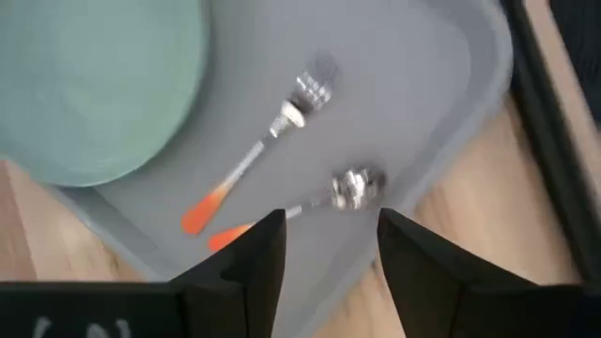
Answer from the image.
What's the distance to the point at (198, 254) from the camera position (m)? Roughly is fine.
0.28 meters from the camera.
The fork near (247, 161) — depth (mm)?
That's 283 millimeters.
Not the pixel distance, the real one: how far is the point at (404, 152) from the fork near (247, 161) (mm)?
~141 millimeters
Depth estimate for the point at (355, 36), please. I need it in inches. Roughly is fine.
That's 11 inches.
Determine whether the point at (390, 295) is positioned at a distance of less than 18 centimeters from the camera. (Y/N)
N.
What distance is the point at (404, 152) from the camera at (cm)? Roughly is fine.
I'd estimate 26 centimeters.
